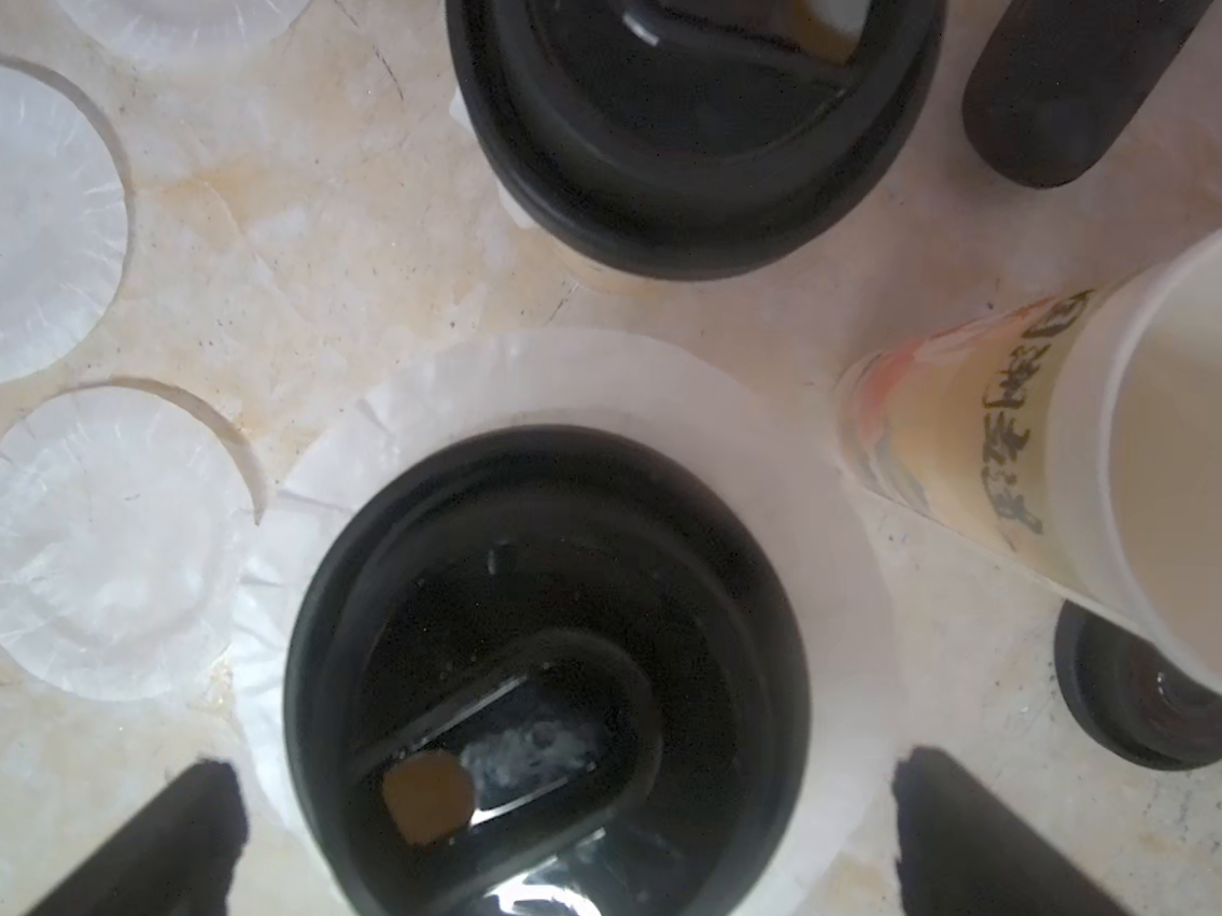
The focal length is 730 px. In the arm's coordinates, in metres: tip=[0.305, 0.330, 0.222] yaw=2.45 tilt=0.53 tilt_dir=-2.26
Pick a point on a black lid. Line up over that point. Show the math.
Black lid: at (548, 695)
Where the gripper would land: (563, 756)
Offset right in the picture ≈ -0.002 m
Offset up in the picture ≈ 0.009 m
Picture right, in the arm's axes = (cos(yaw), sin(yaw)) = (cos(2.45), sin(2.45)) = (-0.770, 0.638)
Picture up, in the arm's axes = (-sin(yaw), cos(yaw)) = (-0.638, -0.770)
Move = offset right · picture right + offset up · picture up = -0.002 · (-0.770, 0.638) + 0.009 · (-0.638, -0.770) = (-0.004, -0.008) m
Target = tip + move = (0.305, 0.330) + (-0.004, -0.008) = (0.301, 0.322) m
Distance to move = √((-0.004)² + (-0.008)²) = 0.009 m
Already lined up (within 0.02 m)? 0.009 < 0.02, so yes
